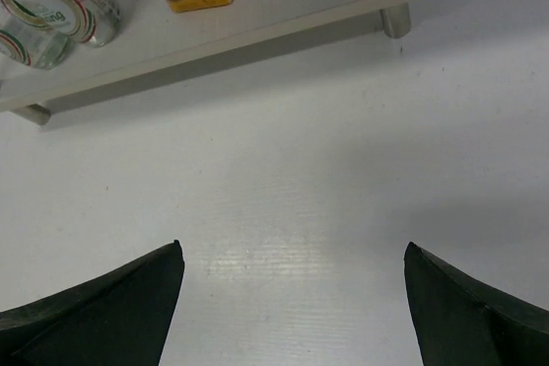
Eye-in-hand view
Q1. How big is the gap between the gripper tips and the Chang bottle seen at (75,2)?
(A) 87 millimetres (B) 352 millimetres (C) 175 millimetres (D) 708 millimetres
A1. B

